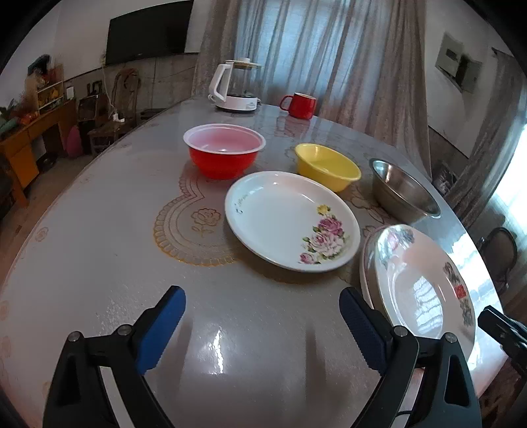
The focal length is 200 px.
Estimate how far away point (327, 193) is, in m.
0.255
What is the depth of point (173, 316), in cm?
9.5
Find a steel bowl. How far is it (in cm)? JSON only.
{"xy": [403, 191], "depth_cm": 34.7}
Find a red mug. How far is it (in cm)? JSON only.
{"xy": [301, 105], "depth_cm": 58.5}
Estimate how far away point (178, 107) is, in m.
0.525
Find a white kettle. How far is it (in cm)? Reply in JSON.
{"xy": [235, 86], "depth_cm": 48.6}
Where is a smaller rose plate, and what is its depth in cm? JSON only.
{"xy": [290, 217], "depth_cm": 23.8}
